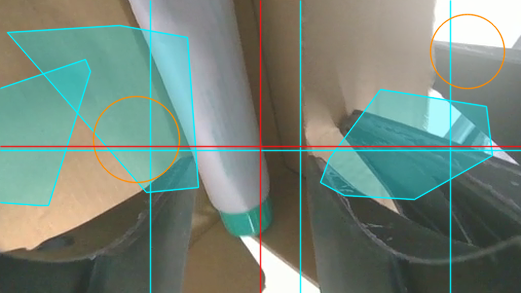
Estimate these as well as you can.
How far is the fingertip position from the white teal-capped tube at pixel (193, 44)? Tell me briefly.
Straight-line range from the fingertips to the white teal-capped tube at pixel (193, 44): 50 mm.
